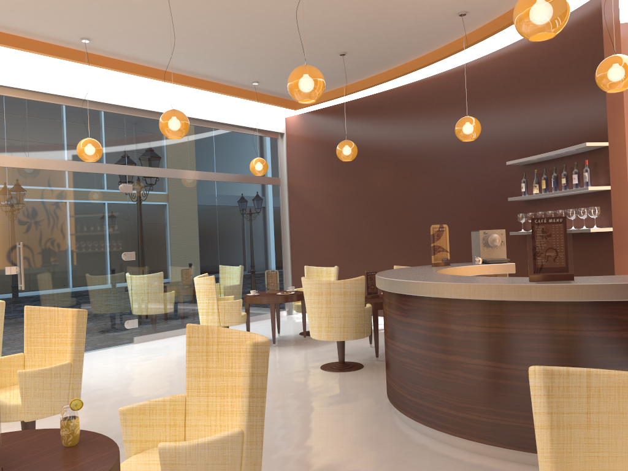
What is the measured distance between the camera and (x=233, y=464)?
212cm

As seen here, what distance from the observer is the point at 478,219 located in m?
7.51

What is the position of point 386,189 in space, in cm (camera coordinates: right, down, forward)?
(119, -76, 888)

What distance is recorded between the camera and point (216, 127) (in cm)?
931

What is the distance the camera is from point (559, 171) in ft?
20.5

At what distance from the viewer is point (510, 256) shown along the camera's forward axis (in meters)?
7.04

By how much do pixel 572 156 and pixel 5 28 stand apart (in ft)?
21.7

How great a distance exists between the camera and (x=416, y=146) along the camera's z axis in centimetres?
841

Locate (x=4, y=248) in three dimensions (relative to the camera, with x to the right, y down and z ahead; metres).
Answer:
(-3.85, 0.16, 6.77)

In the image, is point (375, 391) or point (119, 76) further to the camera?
point (119, 76)

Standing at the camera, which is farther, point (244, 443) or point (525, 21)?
point (525, 21)

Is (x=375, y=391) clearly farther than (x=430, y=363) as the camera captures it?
Yes

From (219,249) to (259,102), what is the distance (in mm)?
2643

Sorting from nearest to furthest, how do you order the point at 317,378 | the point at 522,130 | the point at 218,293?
1. the point at 317,378
2. the point at 522,130
3. the point at 218,293

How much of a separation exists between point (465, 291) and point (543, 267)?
0.48 metres

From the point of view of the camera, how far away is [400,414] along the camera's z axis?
4209 mm

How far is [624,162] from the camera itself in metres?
5.54

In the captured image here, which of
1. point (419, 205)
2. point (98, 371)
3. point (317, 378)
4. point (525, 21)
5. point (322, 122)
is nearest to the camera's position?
point (525, 21)

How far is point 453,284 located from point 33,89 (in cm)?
613

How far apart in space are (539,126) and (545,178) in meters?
0.70

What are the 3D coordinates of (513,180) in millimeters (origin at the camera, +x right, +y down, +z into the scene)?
(2551, -702, 6951)

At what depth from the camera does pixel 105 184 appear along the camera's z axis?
7.79m

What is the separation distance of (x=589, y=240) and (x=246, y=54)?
16.1 feet
